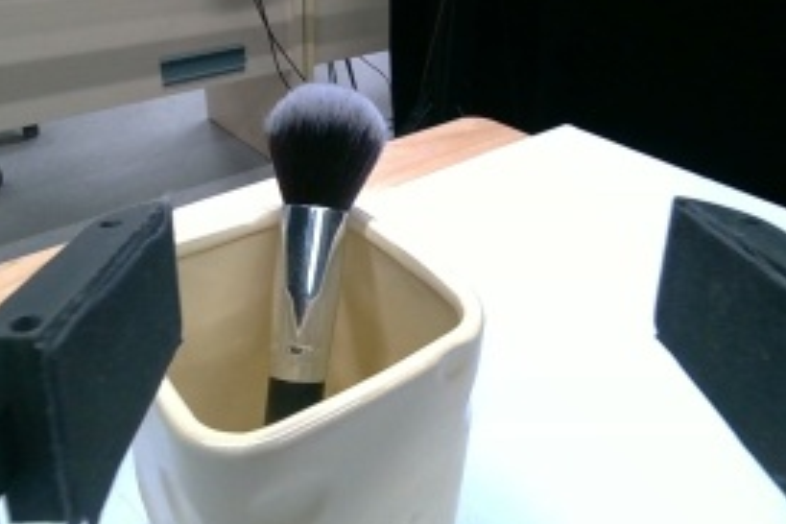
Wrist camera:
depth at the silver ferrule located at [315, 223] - 17.9 cm.
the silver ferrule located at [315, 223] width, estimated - 1.7 cm.
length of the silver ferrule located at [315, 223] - 4.9 cm.
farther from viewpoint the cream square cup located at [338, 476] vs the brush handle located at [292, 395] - The brush handle.
